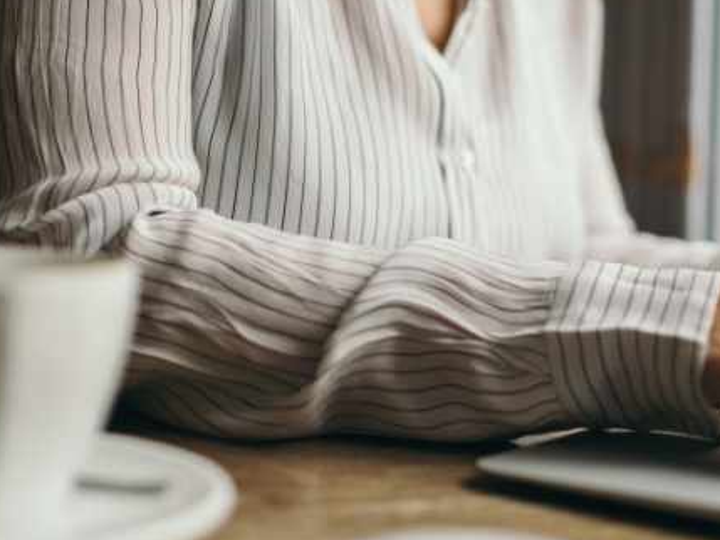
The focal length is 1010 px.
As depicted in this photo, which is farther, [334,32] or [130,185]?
[334,32]

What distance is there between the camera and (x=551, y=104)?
109 centimetres

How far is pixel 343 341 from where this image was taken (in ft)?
1.77

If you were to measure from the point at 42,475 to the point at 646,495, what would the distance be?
230 mm

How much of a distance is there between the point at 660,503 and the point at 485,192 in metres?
0.53

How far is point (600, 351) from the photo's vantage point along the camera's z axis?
49 centimetres

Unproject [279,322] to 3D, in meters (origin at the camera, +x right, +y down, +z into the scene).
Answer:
(-0.04, 0.03, 0.56)

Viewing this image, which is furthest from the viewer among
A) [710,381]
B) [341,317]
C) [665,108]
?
[665,108]

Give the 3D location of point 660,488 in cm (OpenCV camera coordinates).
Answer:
(12, 9, 40)

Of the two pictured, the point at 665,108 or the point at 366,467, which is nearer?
the point at 366,467

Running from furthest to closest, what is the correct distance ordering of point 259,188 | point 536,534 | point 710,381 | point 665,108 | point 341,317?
point 665,108, point 259,188, point 341,317, point 710,381, point 536,534

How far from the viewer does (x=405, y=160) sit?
0.83 meters

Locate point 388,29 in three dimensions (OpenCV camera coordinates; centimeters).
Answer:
(2, -20, 84)

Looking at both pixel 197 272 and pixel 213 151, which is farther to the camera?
pixel 213 151

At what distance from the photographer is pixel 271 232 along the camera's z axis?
59 cm

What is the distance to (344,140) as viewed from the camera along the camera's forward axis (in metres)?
0.79

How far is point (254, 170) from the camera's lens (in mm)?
767

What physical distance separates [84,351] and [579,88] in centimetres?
100

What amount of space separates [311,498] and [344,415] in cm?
13

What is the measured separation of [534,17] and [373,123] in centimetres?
38

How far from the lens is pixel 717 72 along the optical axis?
1.70 metres

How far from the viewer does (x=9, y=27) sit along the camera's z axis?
0.63 metres

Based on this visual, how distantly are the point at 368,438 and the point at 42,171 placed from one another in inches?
9.9
